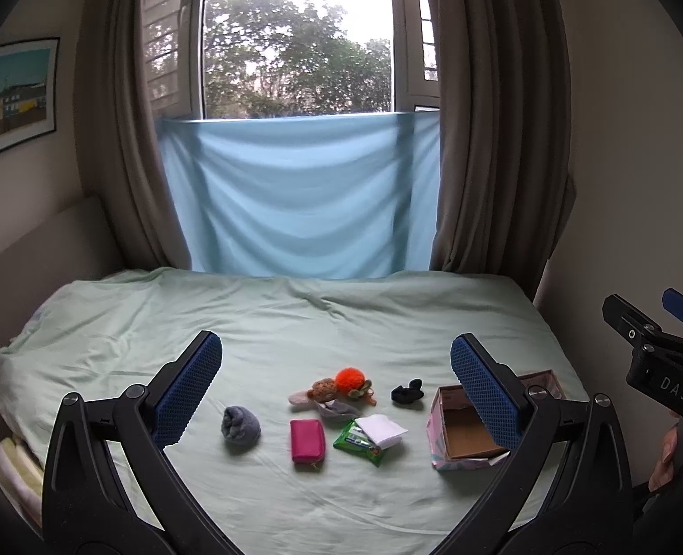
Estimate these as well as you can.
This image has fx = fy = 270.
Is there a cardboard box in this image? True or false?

true

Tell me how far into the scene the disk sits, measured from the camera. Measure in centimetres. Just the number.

not in the image

